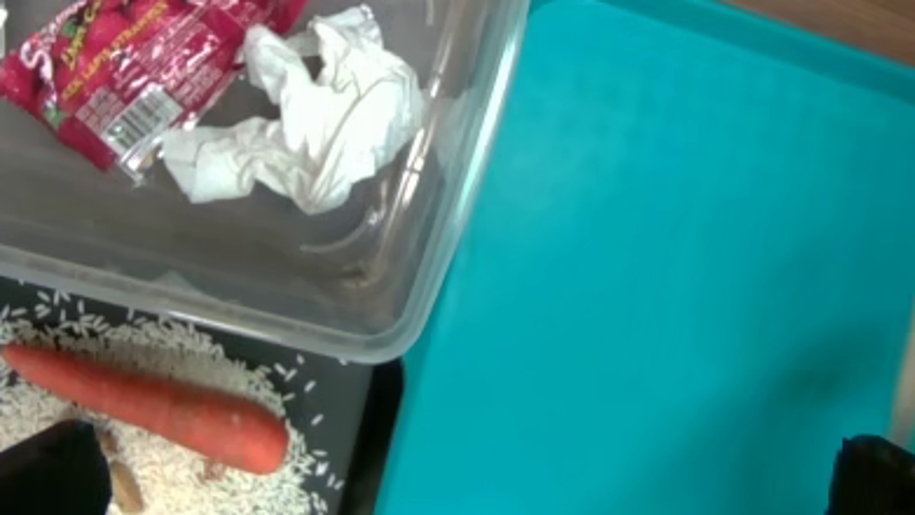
Q: In gripper-forward terms, how far away is the red wrapper from the tips, in centimetres?
A: 24.2
Q: left or right for the teal tray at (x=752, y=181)
A: right
Q: L/R offset to the red wrapper from the tips, in centimetres?
A: left: 14.6
Q: Looking down the gripper's axis, how far ahead of the tips is the teal tray, in centimetres?
A: 29.2
